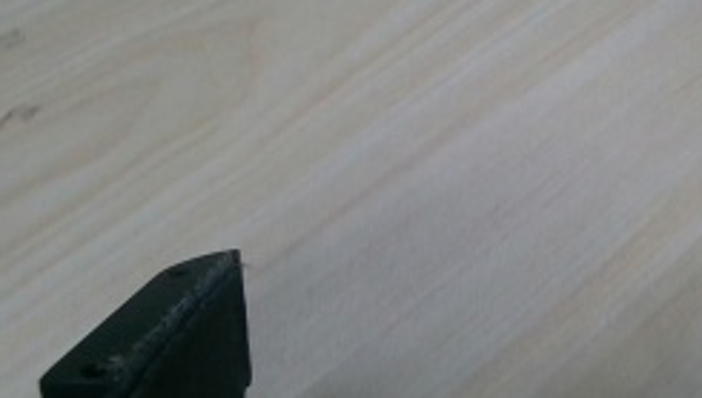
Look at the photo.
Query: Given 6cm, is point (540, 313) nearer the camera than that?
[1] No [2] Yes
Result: [1] No
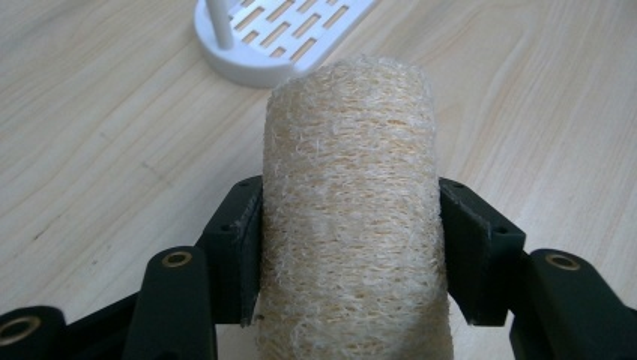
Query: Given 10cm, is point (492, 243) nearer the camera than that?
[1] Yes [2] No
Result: [1] Yes
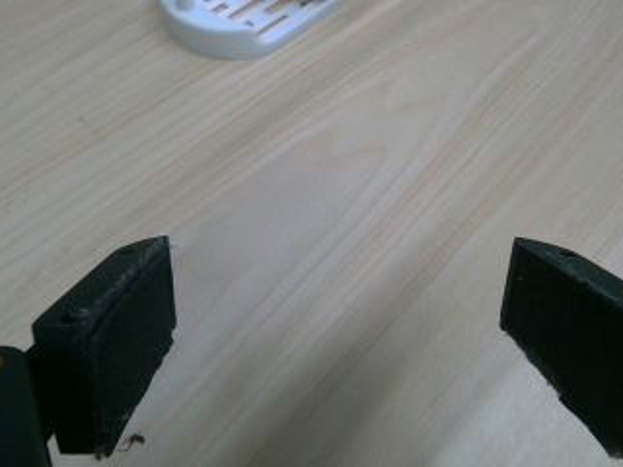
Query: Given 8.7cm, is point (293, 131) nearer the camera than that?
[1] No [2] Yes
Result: [1] No
